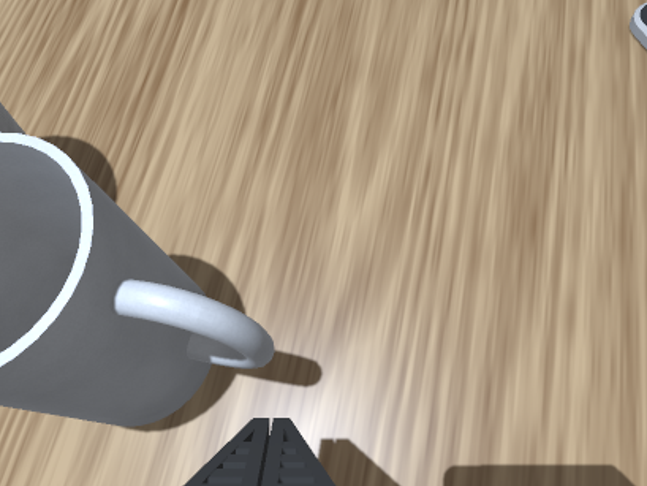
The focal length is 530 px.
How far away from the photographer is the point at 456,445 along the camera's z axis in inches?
7.87

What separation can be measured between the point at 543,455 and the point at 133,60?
27.2 centimetres

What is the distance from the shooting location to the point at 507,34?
271mm

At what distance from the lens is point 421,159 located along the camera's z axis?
0.815 feet

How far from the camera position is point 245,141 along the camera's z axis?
262mm

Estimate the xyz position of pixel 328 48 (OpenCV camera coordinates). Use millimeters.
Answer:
(2, -102, 280)

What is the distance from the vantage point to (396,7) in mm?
286

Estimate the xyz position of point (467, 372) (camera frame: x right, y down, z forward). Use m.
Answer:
(0.055, 0.050, 0.209)

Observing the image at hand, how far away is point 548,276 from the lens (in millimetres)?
221

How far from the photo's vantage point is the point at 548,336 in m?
0.212

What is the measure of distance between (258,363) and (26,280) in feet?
0.322

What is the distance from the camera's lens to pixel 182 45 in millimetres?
292

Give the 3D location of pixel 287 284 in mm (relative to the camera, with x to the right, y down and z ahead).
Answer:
(-16, 18, 231)

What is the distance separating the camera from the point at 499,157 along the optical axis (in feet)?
0.802
